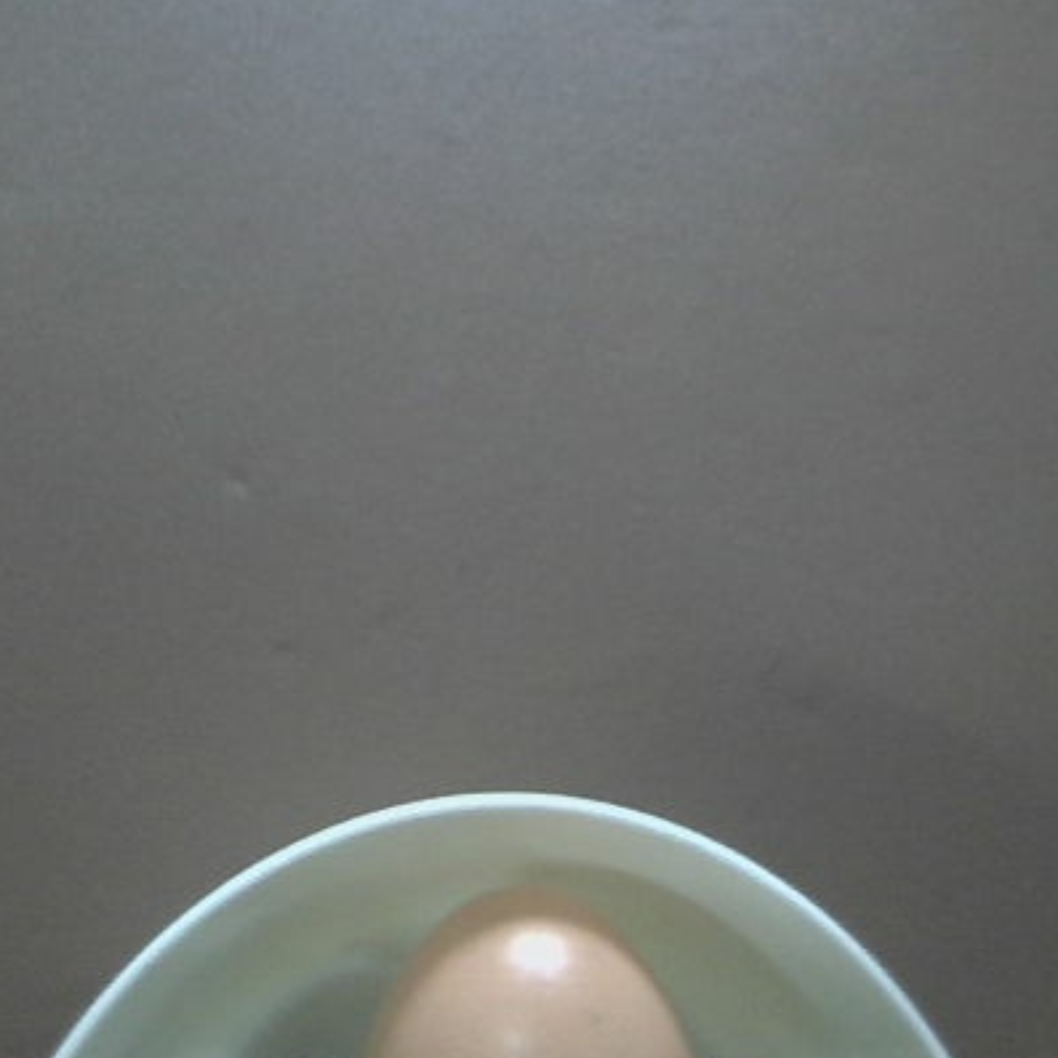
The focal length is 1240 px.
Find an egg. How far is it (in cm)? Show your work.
Pixel: (521, 1003)
Edge pixels: (390, 992), (662, 992)
Apparent size = 662 − 390 = 272 px
Real size ≈ 3.6 cm
Depth = focal length × real size / apparent size = 1240 × 3.6 / 272 = 16.4 cm
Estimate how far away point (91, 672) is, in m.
0.219
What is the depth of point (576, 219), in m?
0.267
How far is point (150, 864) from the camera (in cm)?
20.7
